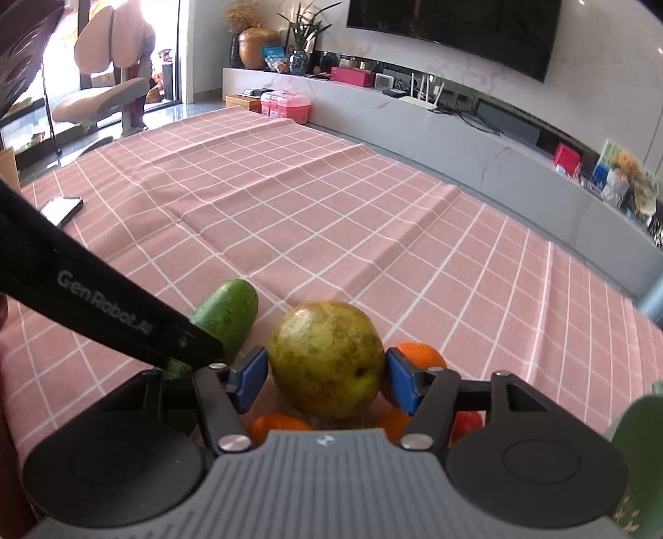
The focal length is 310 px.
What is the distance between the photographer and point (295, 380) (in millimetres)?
121

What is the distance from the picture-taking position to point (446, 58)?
1311 millimetres

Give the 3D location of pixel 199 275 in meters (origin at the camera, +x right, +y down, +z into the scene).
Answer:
(-0.103, -0.003, 0.236)

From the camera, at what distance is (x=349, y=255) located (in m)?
0.277

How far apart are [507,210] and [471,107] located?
62.2 centimetres

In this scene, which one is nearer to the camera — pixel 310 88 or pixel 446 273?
pixel 446 273

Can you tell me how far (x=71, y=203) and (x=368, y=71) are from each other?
1910 mm

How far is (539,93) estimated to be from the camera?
1097mm

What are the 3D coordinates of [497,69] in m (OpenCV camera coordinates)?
(0.897, -1.110, 1.169)

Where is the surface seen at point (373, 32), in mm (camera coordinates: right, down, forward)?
(285, -1529, 1454)

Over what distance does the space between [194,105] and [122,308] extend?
271.8 centimetres

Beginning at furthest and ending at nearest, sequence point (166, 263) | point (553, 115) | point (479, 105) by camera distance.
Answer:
point (479, 105) > point (553, 115) > point (166, 263)

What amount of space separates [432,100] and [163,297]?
5.802 feet

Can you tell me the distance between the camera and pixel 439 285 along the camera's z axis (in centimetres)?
26.3

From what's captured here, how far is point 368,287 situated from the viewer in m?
0.250

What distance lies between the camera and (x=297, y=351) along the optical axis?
0.402 feet

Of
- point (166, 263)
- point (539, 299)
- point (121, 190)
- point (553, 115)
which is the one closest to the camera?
point (166, 263)

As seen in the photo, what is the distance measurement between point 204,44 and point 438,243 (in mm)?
2775

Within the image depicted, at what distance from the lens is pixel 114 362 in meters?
0.168

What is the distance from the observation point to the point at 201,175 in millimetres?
357

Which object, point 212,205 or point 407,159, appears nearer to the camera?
point 212,205

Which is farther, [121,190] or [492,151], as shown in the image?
[492,151]

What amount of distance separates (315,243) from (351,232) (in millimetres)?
42
